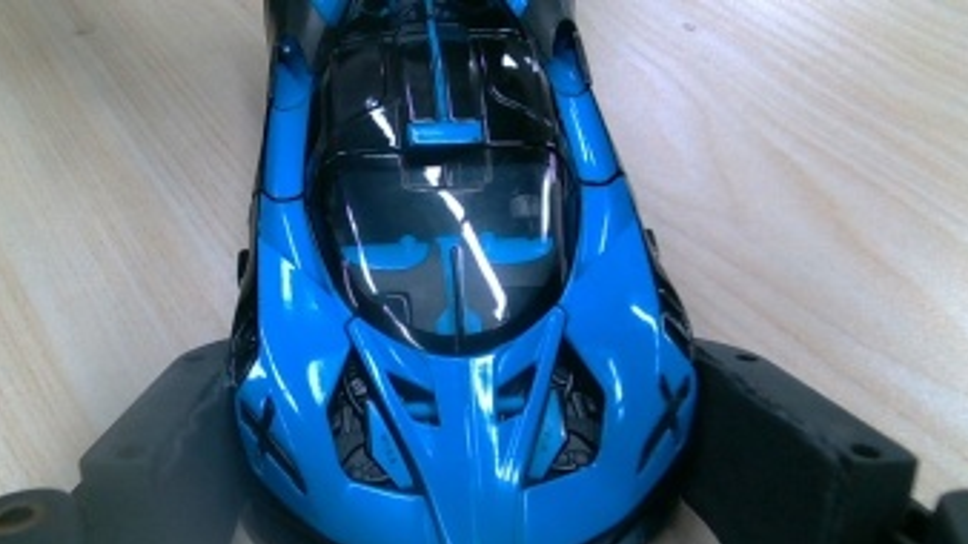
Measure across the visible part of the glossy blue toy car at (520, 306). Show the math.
Actual size: about 5.9 cm
Endpoints: (239, 306), (680, 306)
Size in pixels = 680 - 239 = 441 px
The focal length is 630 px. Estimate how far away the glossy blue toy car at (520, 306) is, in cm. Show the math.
Distance = focal length * actual size / size in pixels = 630 * 5.9 / 441 = 8.4 cm
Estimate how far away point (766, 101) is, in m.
0.150
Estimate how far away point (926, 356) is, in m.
0.114
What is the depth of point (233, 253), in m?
0.128
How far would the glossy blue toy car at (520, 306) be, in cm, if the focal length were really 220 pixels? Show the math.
Distance = focal length * actual size / size in pixels = 220 * 5.9 / 441 = 2.9 cm
